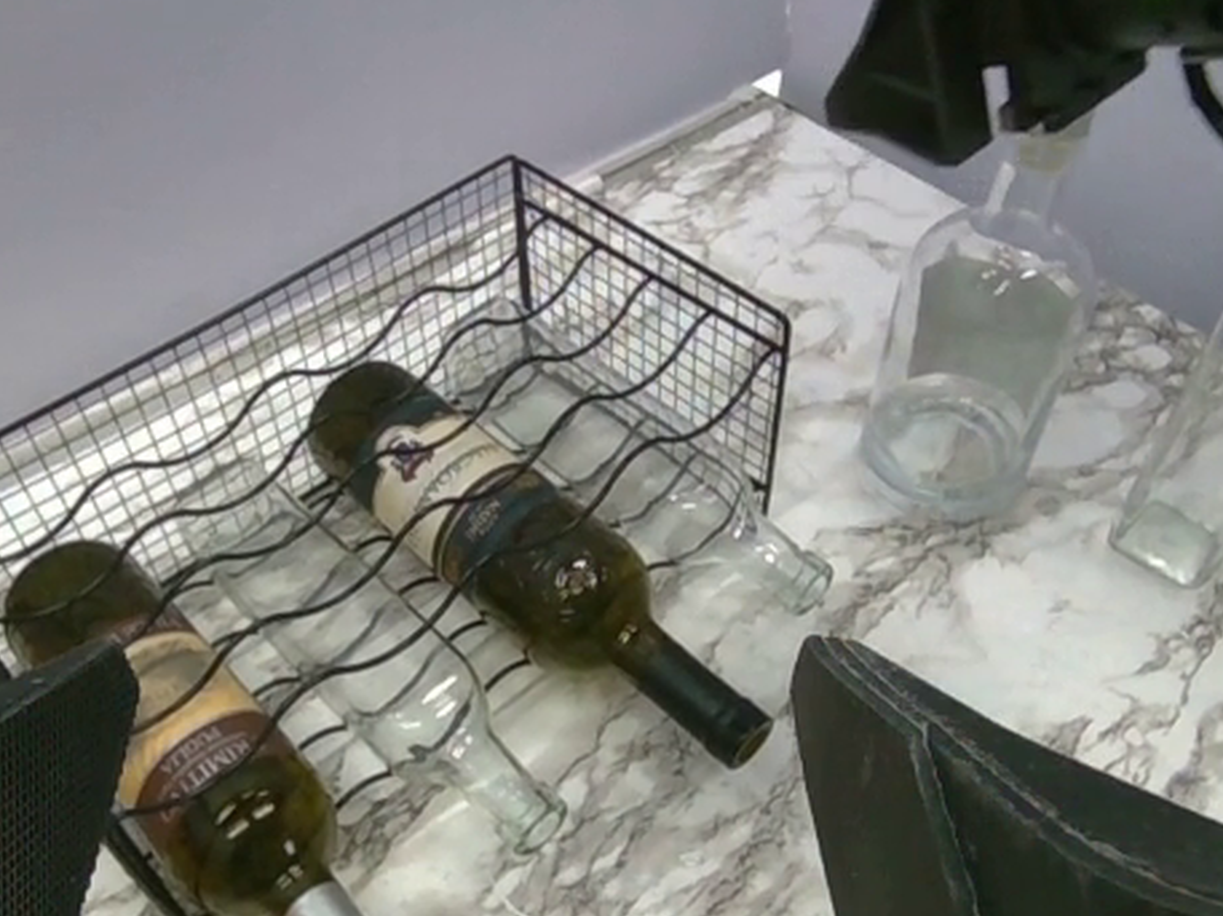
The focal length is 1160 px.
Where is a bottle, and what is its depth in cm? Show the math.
Pixel: (242, 836)
Edge pixels: (159, 856), (292, 749)
Apparent size = √((292 - 159)² + (856 - 749)²) = 171 px
Physical size ≈ 6.8 cm
Depth = focal length · physical size / apparent size = 1160 · 6.8 / 171 = 46.1 cm
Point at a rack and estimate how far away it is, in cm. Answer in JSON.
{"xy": [509, 282], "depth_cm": 79.9}
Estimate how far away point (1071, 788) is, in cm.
9.3
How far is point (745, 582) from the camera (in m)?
0.625
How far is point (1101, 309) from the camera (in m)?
0.754
